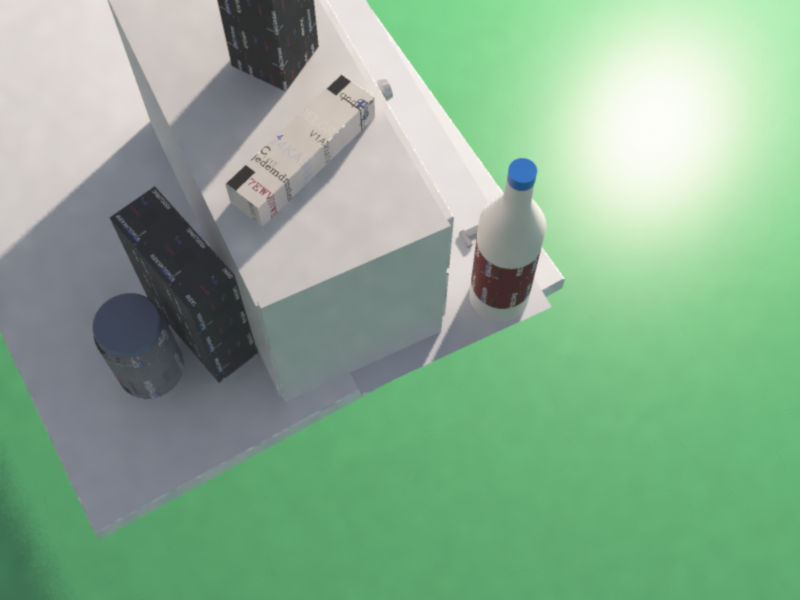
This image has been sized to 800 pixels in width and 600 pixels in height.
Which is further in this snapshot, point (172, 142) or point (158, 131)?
point (158, 131)

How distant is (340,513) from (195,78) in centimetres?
96.5

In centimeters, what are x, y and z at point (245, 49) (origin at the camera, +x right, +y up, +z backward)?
(-16.5, 26.8, -119.3)

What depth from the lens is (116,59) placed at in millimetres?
1580

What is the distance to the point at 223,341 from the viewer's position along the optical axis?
4.242ft

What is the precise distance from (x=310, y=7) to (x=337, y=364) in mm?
417

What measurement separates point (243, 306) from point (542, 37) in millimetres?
1364

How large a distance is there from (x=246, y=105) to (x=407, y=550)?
3.222 feet

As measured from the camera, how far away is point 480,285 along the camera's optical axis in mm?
1344

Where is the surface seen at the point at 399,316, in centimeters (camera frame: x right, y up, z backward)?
(-0.1, -1.9, -129.9)

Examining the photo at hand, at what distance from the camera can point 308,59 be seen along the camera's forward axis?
4.071 feet

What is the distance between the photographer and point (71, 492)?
1978 millimetres

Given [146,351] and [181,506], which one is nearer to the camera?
[146,351]

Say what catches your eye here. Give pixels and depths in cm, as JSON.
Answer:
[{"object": "jar", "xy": [138, 345], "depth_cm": 124.2}, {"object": "bottle", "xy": [508, 247], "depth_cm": 123.4}]

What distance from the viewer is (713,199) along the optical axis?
7.326 feet

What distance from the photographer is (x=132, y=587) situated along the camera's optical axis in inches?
75.13

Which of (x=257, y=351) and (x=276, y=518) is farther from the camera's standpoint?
(x=276, y=518)

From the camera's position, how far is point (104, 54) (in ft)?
5.195
